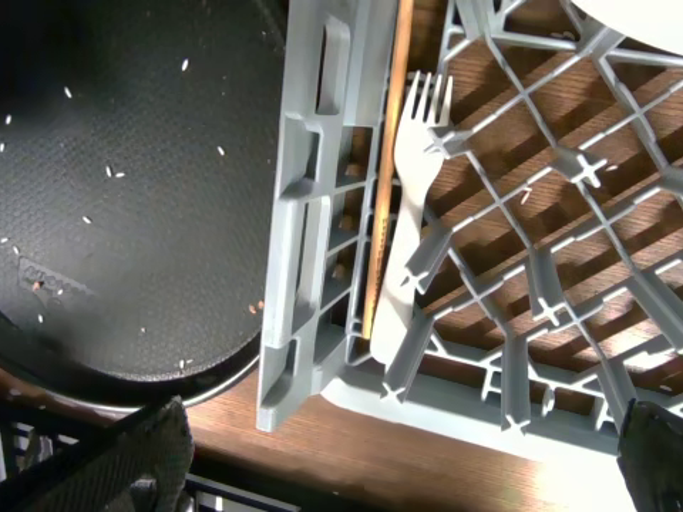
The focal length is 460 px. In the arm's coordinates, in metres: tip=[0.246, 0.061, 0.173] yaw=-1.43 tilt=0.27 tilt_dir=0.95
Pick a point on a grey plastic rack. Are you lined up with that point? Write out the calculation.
Grey plastic rack: at (313, 364)
Going straight down, the gripper lands at: (470, 240)
Error right in the picture ≈ -0.076 m
Error up in the picture ≈ -0.059 m
Picture right, in the arm's axes = (cos(yaw), sin(yaw)) = (cos(-1.43), sin(-1.43)) = (0.140, -0.990)
Picture up, in the arm's axes = (-sin(yaw), cos(yaw)) = (0.990, 0.140)
Move = error right * picture right + error up * picture up = -0.076 * (0.140, -0.990) + (-0.059) * (0.990, 0.140) = (-0.069, 0.067) m
New position = tip + move = (0.246, 0.061) + (-0.069, 0.067) = (0.177, 0.128) m
Distance to move = sqrt((-0.069)^2 + 0.067^2) = 0.096 m
Lined up (within 0.02 m)? 0.096 >= 0.02, so no
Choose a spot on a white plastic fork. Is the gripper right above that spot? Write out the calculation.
White plastic fork: at (417, 161)
Going straight down, the gripper lands at: (470, 240)
Error right in the picture ≈ -0.026 m
Error up in the picture ≈ 0.046 m
Picture right, in the arm's axes = (cos(yaw), sin(yaw)) = (cos(-1.43), sin(-1.43)) = (0.140, -0.990)
Picture up, in the arm's axes = (-sin(yaw), cos(yaw)) = (0.990, 0.140)
Move = error right * picture right + error up * picture up = -0.026 * (0.140, -0.990) + 0.046 * (0.990, 0.140) = (0.042, 0.032) m
New position = tip + move = (0.246, 0.061) + (0.042, 0.032) = (0.288, 0.093) m
Distance to move = sqrt(0.042^2 + 0.032^2) = 0.053 m
Lined up (within 0.02 m)? 0.053 >= 0.02, so no
